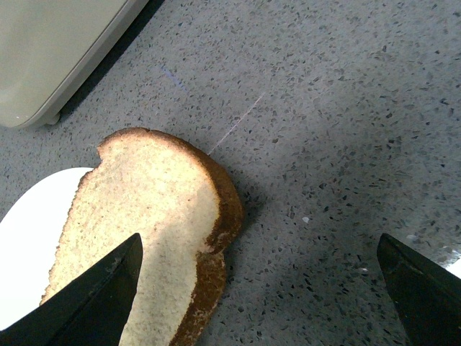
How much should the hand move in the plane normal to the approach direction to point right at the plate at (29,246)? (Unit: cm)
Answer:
Move the gripper 15.8 cm to the left and 8.1 cm down.
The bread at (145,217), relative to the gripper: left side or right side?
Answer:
Looks like left.
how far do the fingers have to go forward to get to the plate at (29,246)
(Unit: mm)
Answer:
About 80 mm along the axis.
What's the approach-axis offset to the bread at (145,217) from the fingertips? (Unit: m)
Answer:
Something like 0.028 m.
